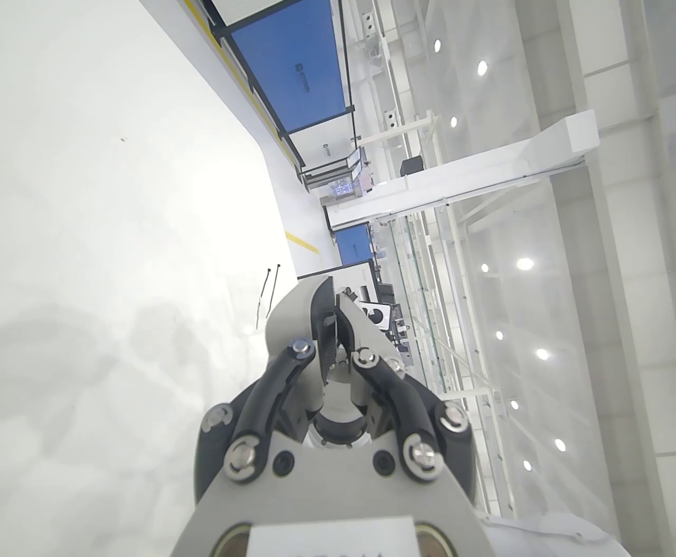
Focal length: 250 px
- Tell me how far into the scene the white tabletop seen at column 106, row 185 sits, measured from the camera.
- 200 mm
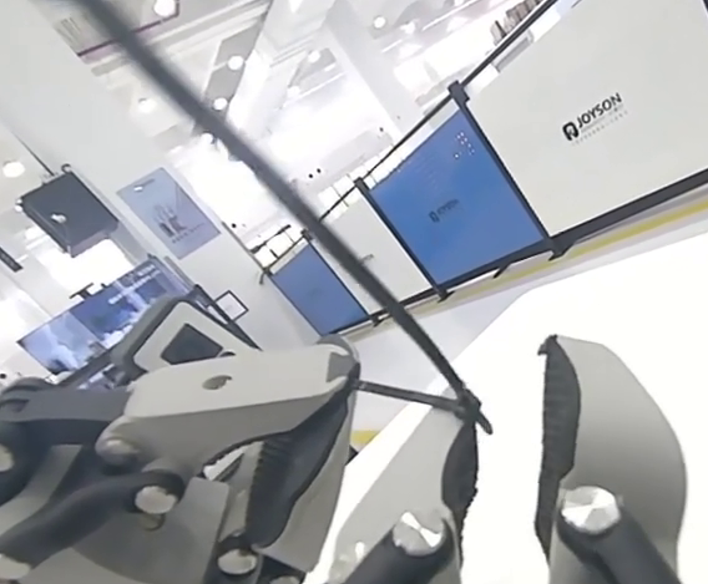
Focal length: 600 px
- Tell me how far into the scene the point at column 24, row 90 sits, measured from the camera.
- 5425 mm
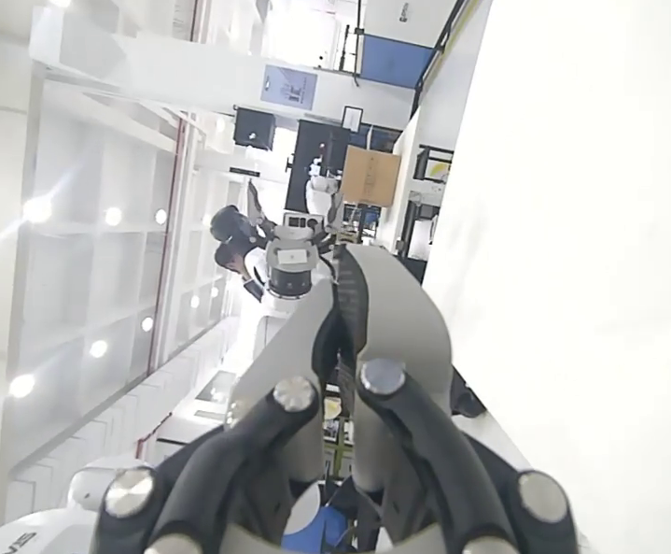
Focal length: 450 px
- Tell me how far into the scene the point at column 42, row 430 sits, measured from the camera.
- 5207 mm
